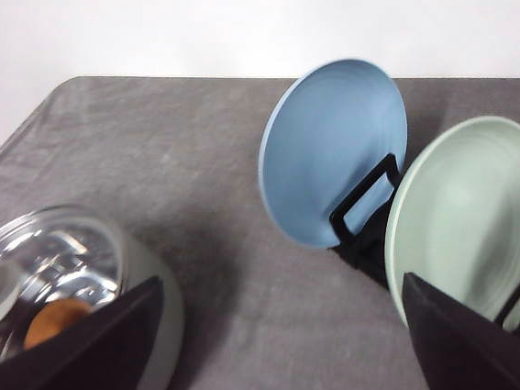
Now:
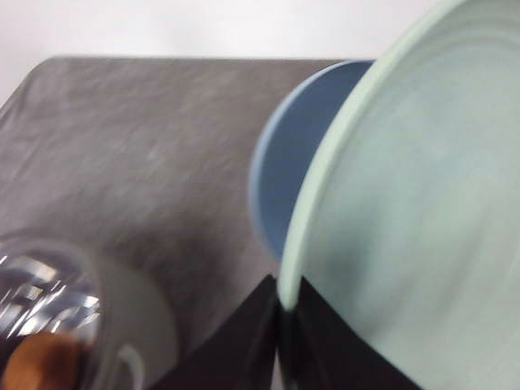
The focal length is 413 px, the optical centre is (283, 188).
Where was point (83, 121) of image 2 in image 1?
[102, 131]
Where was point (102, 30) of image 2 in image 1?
[124, 52]
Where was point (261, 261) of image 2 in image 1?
[262, 246]
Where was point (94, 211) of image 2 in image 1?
[110, 206]
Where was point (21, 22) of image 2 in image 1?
[50, 44]
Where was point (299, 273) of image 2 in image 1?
moved
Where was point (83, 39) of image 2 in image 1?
[106, 61]
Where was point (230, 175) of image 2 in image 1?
[236, 174]
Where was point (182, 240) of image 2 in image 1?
[191, 230]
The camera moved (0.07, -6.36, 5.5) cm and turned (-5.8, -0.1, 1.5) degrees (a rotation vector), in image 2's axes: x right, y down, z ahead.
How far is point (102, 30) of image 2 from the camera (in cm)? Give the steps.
Same point in image 1: (124, 52)
Lens distortion: small
Corrected for the turn = (124, 52) rotated by (5.8, 0.1, -1.5) degrees = (114, 8)
Disparity in y = 8 - 30 = -22 px
Pixels from centre = 8 - 188 = -180 px
Depth = (focal length * move down - pixels from centre * move ahead) / disparity = (413 * (-6.36) - (-180) * 5.5) / (-22) = (-2626.68 - (-990)) / (-22) = -1636.68 / (-22) = 74.4 cm
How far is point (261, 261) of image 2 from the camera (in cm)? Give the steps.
Same point in image 1: (262, 246)
Lens distortion: small
Corrected for the turn = (262, 246) rotated by (5.8, 0.1, -1.5) degrees = (264, 204)
Disparity in y = 204 - 261 = -57 px
Pixels from centre = 204 - 188 = 16 px
Depth = (focal length * move down - pixels from centre * move ahead) / disparity = (413 * (-6.36) - 16 * 5.5) / (-57) = (-2626.68 - 88) / (-57) = -2714.68 / (-57) = 47.6 cm
